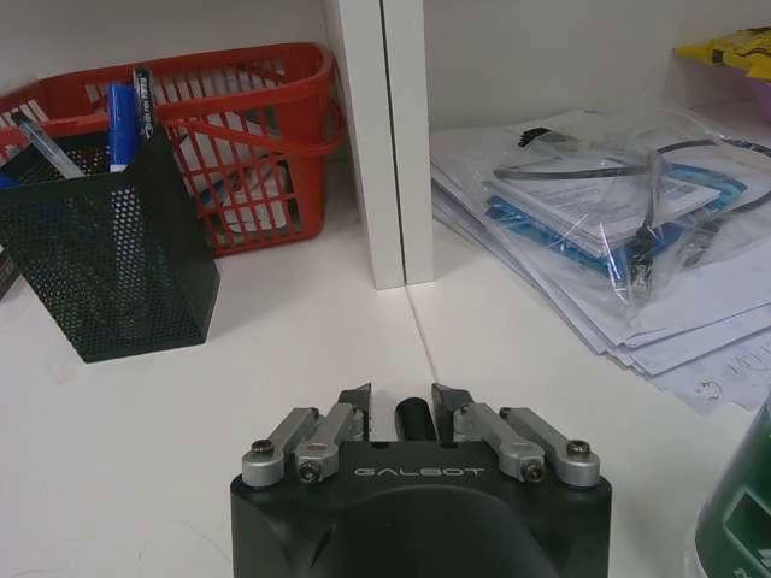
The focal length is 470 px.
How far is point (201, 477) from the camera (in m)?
0.207
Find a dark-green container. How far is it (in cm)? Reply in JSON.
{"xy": [737, 512], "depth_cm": 11.6}
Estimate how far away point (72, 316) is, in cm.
25.1
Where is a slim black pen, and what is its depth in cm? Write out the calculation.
Pixel: (413, 416)
Edge pixels: (395, 419), (431, 419)
Apparent size = 431 - 395 = 36 px
Real size ≈ 1.6 cm
Depth = focal length * real size / apparent size = 470 * 1.6 / 36 = 20.9 cm
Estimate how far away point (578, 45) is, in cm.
45.5
